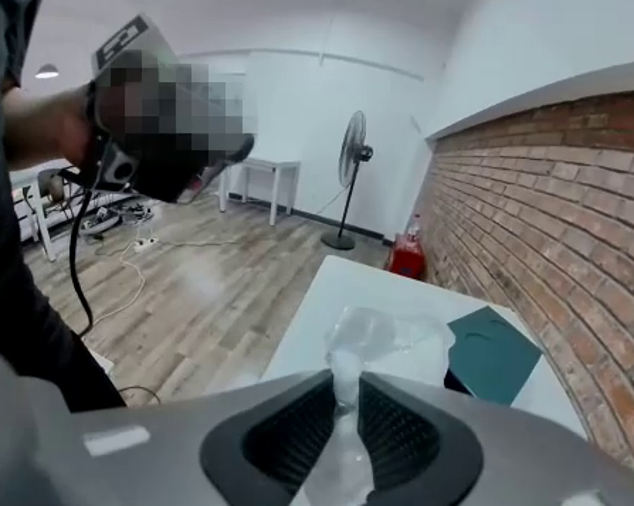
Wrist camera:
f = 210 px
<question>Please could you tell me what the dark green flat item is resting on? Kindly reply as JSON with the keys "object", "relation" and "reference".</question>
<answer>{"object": "dark green flat item", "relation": "on", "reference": "white table"}</answer>
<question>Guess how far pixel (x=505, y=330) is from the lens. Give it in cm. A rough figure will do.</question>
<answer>Approx. 28cm.</answer>
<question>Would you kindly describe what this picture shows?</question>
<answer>A gripper with black ridged fingers holds a piece of clear plastic over a white table, in a room with a wood-look floor, a brick wall and a person standing on the left holding a device.</answer>
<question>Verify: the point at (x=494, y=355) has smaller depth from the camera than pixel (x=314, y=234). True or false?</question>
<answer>True.</answer>
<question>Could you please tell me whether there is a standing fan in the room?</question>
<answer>Yes, there is a standing fan in the room.</answer>
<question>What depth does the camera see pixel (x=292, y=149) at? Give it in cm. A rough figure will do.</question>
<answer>Approx. 271cm.</answer>
